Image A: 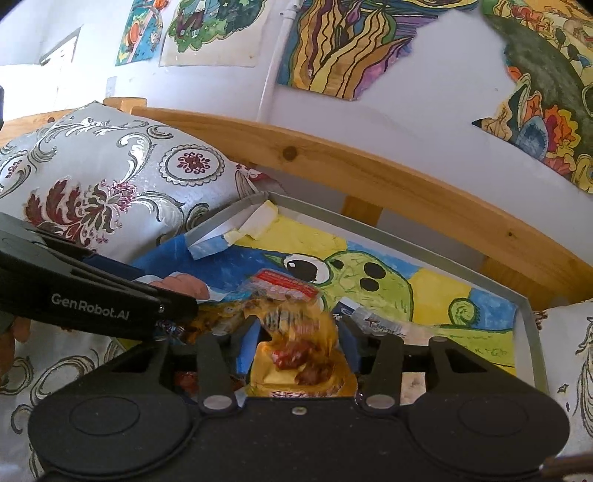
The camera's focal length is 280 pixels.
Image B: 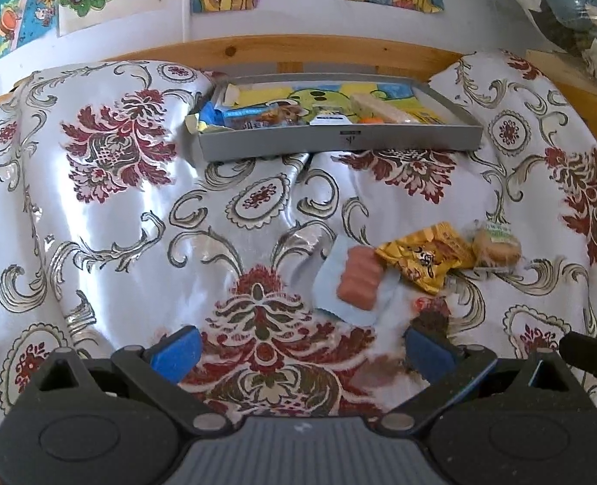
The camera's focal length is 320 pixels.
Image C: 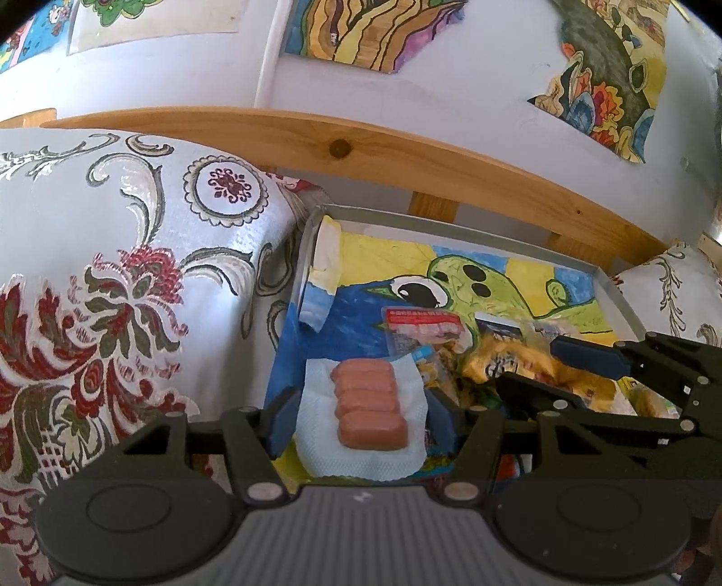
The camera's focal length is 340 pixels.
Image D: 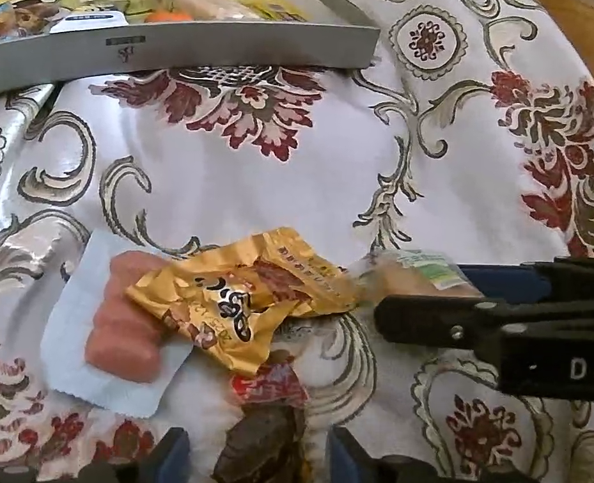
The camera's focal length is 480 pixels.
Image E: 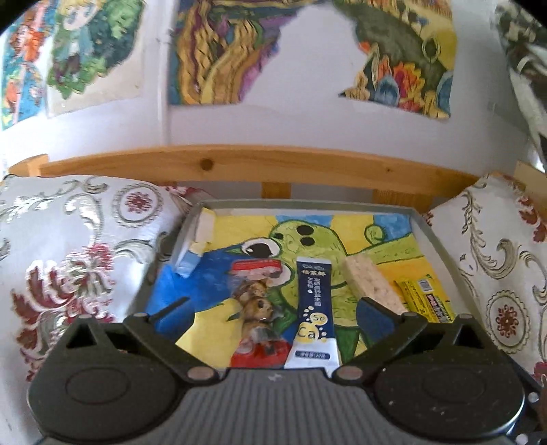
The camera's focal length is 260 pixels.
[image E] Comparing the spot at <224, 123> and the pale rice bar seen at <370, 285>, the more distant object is the spot at <224, 123>.
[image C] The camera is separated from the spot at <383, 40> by 10.8 inches.
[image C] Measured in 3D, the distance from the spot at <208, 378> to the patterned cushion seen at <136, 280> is 2.6 inches.
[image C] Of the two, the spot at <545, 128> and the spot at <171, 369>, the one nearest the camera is the spot at <171, 369>.
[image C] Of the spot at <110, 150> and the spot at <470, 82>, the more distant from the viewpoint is the spot at <470, 82>.
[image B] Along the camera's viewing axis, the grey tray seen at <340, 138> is 13.6 inches out.
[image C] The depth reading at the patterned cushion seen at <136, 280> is 5.8 inches.
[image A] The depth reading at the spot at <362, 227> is 12.4 inches.
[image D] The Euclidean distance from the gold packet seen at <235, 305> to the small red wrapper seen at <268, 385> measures 1.4 inches.
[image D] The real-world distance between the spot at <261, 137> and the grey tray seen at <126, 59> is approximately 3.9 inches.
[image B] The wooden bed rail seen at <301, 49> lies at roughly 19.9 inches from the camera.
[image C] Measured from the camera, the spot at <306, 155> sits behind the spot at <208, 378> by 5.0 inches.
